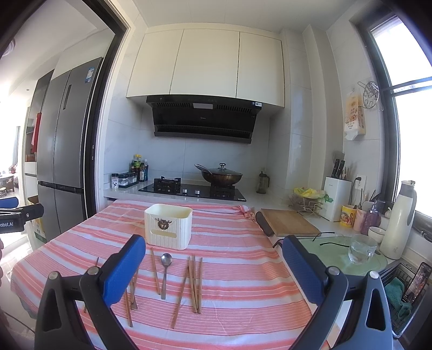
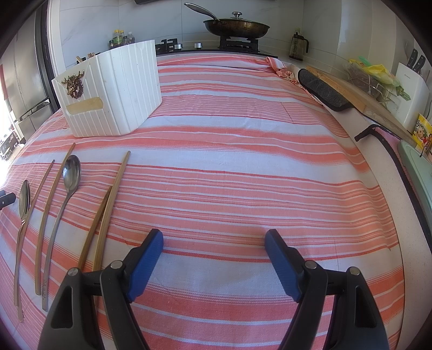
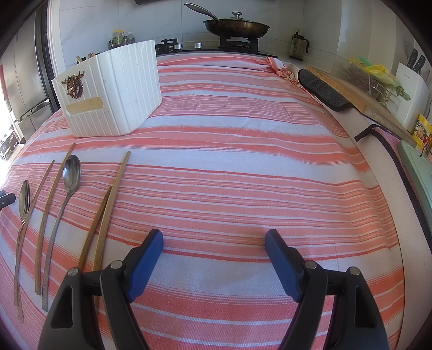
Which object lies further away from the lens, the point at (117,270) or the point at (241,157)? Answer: the point at (241,157)
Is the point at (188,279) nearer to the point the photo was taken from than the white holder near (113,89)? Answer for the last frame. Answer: yes
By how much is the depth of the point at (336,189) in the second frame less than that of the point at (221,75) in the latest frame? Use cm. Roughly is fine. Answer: 23cm
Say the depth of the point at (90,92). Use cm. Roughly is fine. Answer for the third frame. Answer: 14cm
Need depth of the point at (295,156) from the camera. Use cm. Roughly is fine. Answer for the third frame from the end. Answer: 104cm
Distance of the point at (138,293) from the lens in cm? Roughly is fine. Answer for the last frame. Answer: 6cm
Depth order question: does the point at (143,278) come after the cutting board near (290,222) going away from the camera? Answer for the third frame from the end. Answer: no
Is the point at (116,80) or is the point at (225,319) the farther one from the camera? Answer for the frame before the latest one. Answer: the point at (116,80)
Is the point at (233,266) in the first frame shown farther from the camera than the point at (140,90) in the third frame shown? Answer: yes
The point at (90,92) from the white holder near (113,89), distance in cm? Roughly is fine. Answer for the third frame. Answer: 4cm
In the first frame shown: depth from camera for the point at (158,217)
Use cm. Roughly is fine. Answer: 53cm
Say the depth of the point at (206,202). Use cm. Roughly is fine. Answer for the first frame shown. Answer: 100cm
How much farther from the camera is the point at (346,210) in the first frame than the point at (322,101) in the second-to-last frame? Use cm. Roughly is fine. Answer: 43cm
